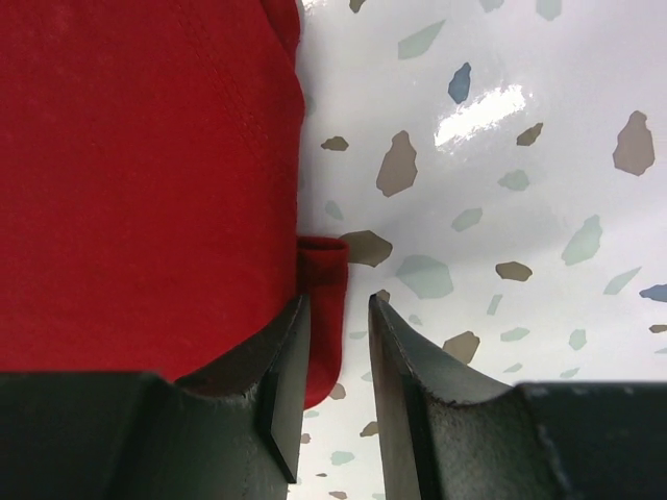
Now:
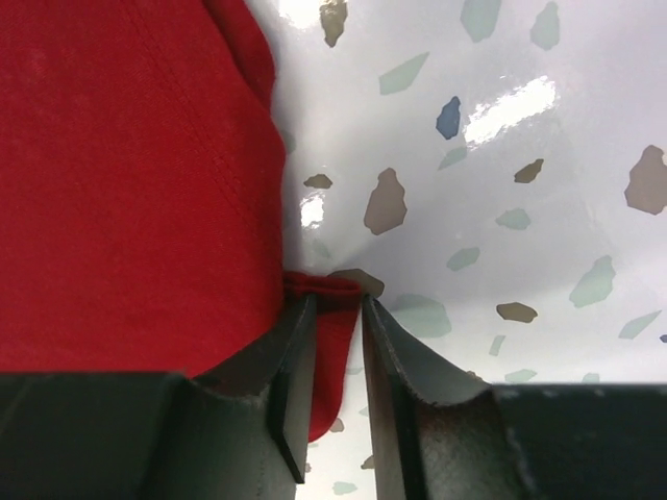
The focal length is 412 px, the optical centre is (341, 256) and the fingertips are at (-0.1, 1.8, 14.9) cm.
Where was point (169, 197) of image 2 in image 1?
[190, 156]
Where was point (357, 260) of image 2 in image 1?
[368, 222]
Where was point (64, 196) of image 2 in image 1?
[78, 157]
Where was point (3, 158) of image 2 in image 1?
[17, 118]
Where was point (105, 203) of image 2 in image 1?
[122, 165]
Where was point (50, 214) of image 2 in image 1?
[62, 176]
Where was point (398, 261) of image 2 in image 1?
[407, 223]
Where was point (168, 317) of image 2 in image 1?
[177, 283]
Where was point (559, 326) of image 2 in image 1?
[551, 284]
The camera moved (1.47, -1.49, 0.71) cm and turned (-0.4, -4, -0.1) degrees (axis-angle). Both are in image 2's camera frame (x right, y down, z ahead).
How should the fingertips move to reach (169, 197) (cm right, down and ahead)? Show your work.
Match in image 1: (190, 156)
Lens distortion: small
Corrected for the turn = (190, 156) rotated by (0.4, 4, 0.1) degrees = (222, 155)
Parallax in x = 222 - 169 = 53 px
Pixels from centre = 222 - 341 = -119 px
Depth = (focal length · move right - pixels from centre · move ahead) / parallax = (412 · 1.47 - (-119) · 0.71) / 53 = (605.64 - (-84.49)) / 53 = 690.13 / 53 = 13.0 cm
Right of the camera = (x - centre x) · depth / focal length = (169 - 341) · 13.0 / 412 = -5.4 cm
Down from the camera = (y - centre y) · depth / focal length = (197 - 256) · 13.0 / 412 = -1.9 cm
From the fingertips = (right, down, depth) - fingertips = (-5.4, -1.9, 13.0) - (-0.1, 1.8, 14.9) = (-5.3, -3.7, -1.9) cm
If I closed now, would that point be between the fingertips? no
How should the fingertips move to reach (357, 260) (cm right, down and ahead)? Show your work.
Match in image 1: (368, 222)
Lens distortion: small
Corrected for the turn = (368, 222) rotated by (0.4, 4, 0.1) degrees = (397, 219)
Parallax in y = 219 - 260 = -41 px
Pixels from centre = 219 - 256 = -37 px
Depth = (focal length · move down - pixels from centre · move ahead) / parallax = (412 · (-1.49) - (-37) · 0.71) / (-41) = (-613.88 - (-26.27)) / (-41) = -587.61 / (-41) = 14.3 cm
Right of the camera = (x - centre x) · depth / focal length = (357 - 341) · 14.3 / 412 = 0.6 cm
Down from the camera = (y - centre y) · depth / focal length = (260 - 256) · 14.3 / 412 = 0.1 cm
From the fingertips = (right, down, depth) - fingertips = (0.6, 0.1, 14.3) - (-0.1, 1.8, 14.9) = (0.7, -1.7, -0.6) cm
If I closed now, would that point be between the fingertips? maybe
